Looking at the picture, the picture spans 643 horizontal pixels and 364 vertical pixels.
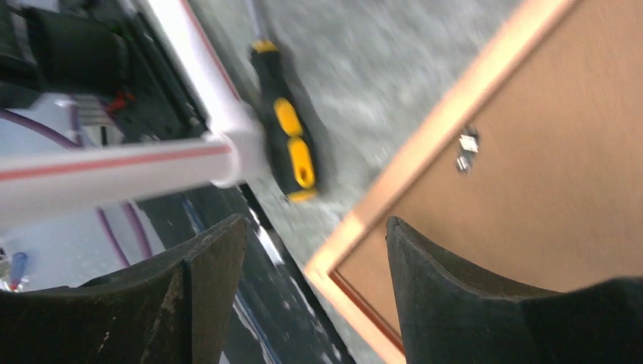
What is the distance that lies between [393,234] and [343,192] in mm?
89

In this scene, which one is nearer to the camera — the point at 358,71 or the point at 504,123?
the point at 504,123

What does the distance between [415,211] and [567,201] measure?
0.234ft

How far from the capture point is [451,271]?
8.3 cm

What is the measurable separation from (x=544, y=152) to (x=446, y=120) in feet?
0.154

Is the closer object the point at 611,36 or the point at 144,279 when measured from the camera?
the point at 144,279

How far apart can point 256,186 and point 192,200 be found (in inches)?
2.88

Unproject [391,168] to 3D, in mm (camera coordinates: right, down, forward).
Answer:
(35, -6, 180)

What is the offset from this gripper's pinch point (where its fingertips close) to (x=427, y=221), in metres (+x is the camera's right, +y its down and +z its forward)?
(0.062, 0.005, 0.036)

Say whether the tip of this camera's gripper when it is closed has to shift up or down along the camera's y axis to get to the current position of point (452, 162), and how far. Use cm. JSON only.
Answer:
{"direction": "up", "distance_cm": 2.8}

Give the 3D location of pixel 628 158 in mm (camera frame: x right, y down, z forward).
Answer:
(128, -10, 139)

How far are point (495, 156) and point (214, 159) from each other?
148 mm

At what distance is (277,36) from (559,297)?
0.725 ft

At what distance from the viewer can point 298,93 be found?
221 millimetres

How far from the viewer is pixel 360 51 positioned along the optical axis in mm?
196

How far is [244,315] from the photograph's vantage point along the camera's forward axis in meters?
0.279

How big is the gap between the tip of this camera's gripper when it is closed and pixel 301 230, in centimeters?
9.4

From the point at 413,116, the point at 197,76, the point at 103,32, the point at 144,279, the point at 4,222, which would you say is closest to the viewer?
the point at 144,279

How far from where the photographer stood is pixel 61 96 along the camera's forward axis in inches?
13.71

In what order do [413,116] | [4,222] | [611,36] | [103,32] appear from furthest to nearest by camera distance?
[103,32] > [413,116] > [611,36] > [4,222]

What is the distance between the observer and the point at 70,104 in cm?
34.5

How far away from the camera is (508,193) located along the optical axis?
0.163m

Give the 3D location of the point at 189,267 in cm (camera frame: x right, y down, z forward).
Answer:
(-3.7, 2.3, 8.8)

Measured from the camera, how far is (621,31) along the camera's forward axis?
0.436ft

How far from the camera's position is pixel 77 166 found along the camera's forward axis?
0.125m

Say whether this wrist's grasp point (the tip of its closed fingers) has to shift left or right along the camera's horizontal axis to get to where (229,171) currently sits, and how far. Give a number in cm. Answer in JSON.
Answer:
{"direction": "left", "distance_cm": 5.2}
